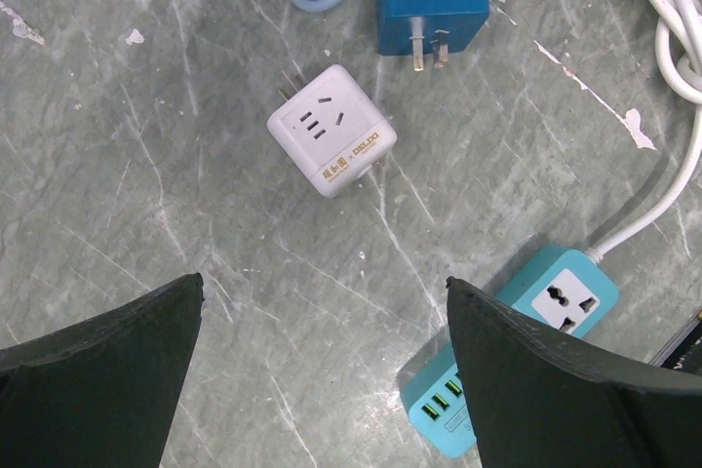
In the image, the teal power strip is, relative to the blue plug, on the right.
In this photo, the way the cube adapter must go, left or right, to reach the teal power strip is right.
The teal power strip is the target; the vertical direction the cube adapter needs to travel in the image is down.
